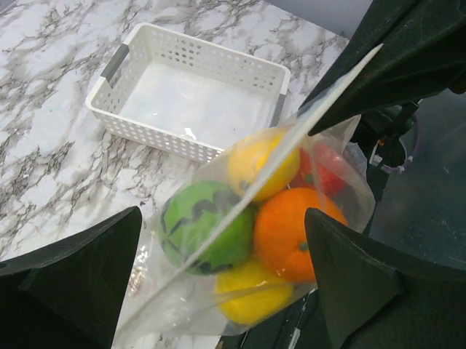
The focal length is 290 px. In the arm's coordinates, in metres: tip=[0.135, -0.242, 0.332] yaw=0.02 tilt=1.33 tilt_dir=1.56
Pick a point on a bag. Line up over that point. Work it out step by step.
Bag: at (223, 261)
Going straight down, the gripper lands at: (216, 243)
Gap right in the image ≈ 0.008 m
Gap up in the image ≈ -0.009 m
Image right, in the arm's axes = (cos(yaw), sin(yaw)) = (cos(0.02), sin(0.02)) = (1.000, 0.020)
Image up, in the arm's axes = (-sin(yaw), cos(yaw)) = (-0.020, 1.000)
Move = gap right × image right + gap up × image up = 0.008 × (1.000, 0.020) + (-0.009) × (-0.020, 1.000) = (0.008, -0.009) m
Target = tip + move = (0.135, -0.242) + (0.008, -0.009) = (0.143, -0.251) m
Distance to move = √(0.008² + (-0.009)²) = 0.012 m
Lined up to begin with (within 0.02 m)? 0.012 < 0.02, so yes
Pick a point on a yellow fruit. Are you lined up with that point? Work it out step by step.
Yellow fruit: at (251, 308)
Going straight down, the gripper lands at: (216, 243)
Gap right in the image ≈ 0.033 m
Gap up in the image ≈ -0.043 m
Image right, in the arm's axes = (cos(yaw), sin(yaw)) = (cos(0.02), sin(0.02)) = (1.000, 0.020)
Image up, in the arm's axes = (-sin(yaw), cos(yaw)) = (-0.020, 1.000)
Move = gap right × image right + gap up × image up = 0.033 × (1.000, 0.020) + (-0.043) × (-0.020, 1.000) = (0.034, -0.042) m
Target = tip + move = (0.135, -0.242) + (0.034, -0.042) = (0.169, -0.284) m
Distance to move = √(0.034² + (-0.042)²) = 0.054 m
Lined up (within 0.02 m)? 0.054 ≥ 0.02, so no
